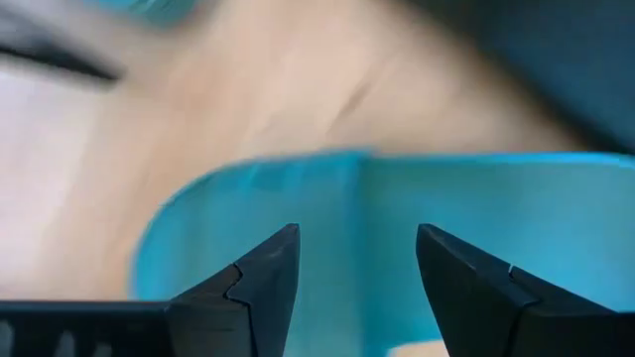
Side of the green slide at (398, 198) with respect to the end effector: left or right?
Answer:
right
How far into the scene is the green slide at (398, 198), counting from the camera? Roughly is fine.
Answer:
0.16m
